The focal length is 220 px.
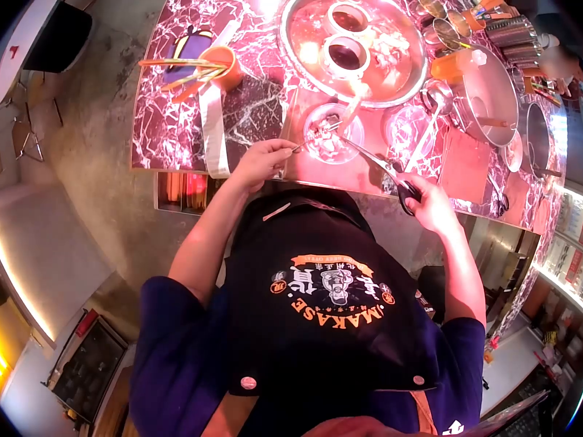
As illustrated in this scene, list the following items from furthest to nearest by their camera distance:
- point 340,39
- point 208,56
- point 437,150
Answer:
1. point 437,150
2. point 340,39
3. point 208,56

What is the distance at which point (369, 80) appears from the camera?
22.08 inches

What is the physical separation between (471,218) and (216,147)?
2.094m

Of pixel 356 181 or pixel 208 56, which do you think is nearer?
pixel 208 56

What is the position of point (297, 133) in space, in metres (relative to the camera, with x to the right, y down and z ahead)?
(0.014, -0.208, 0.521)

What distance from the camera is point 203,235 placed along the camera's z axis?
0.361m

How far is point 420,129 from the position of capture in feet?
1.755

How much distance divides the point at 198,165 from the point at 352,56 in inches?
20.90

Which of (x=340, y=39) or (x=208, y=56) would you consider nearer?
(x=208, y=56)

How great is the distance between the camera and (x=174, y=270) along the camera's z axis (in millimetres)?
361

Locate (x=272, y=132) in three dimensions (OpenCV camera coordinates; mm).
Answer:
(-46, -211, 519)

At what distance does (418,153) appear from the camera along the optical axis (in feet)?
1.803

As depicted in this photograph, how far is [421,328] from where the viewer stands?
227 millimetres

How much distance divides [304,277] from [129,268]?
5.456ft

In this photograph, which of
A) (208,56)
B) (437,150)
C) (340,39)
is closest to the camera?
(208,56)

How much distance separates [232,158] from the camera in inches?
20.71

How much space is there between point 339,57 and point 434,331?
67.4 cm

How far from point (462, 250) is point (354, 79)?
0.503 metres

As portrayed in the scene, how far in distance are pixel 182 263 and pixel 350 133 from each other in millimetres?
461

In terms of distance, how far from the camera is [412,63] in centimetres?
50.5

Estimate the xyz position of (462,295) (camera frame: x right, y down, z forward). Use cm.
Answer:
(32.2, 14.3, 31.1)

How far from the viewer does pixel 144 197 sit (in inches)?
49.73
